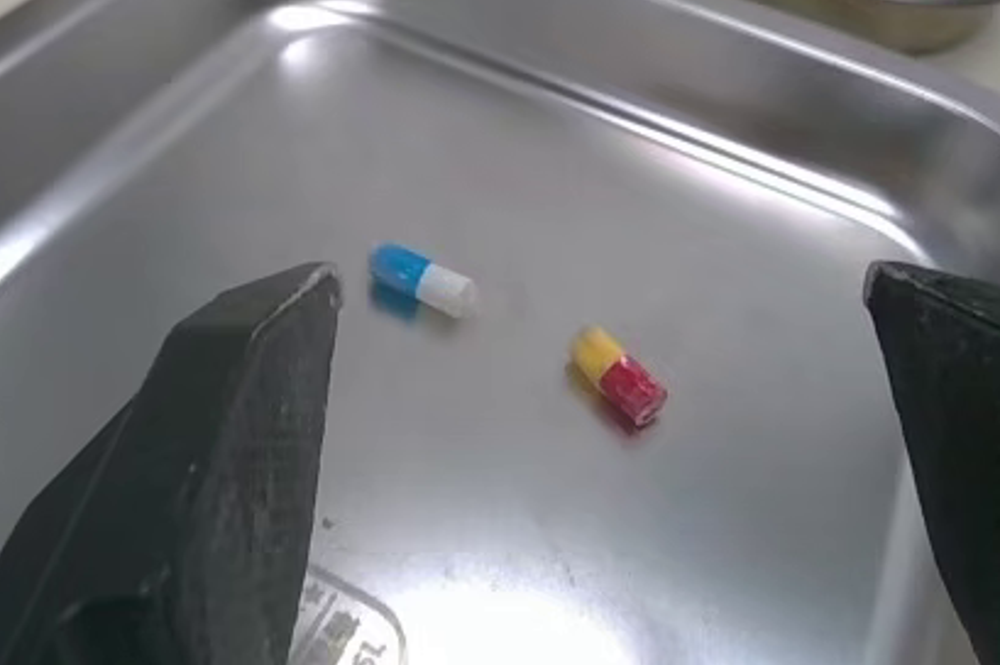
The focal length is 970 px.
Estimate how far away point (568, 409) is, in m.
0.168
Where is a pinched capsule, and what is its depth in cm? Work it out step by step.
Pixel: (617, 377)
Edge pixels: (578, 336), (656, 413)
Size in the image = sqrt((656 - 578)^2 + (413 - 336)^2) = 110 px
True size: about 1.9 cm
Distance = focal length * true size / size in the image = 970 * 1.9 / 110 = 16.8 cm
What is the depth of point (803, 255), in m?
0.202
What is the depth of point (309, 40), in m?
0.230
